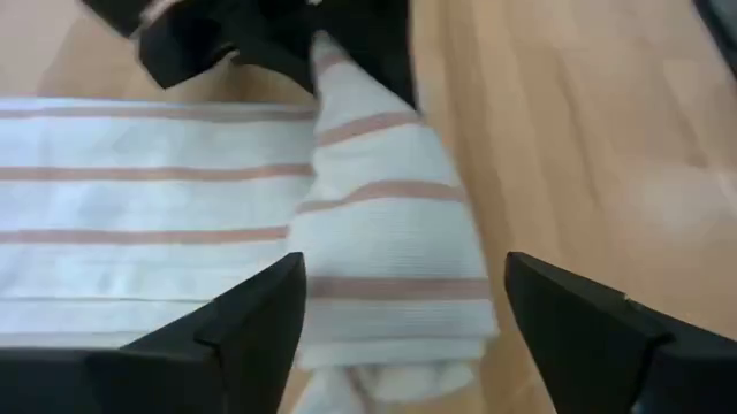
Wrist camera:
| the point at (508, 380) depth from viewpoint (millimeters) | 162 |
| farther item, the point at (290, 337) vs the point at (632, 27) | point at (632, 27) |
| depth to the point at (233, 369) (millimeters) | 63 |
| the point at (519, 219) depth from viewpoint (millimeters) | 199 |
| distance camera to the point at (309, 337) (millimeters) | 126 |
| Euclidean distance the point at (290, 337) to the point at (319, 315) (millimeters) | 36 |
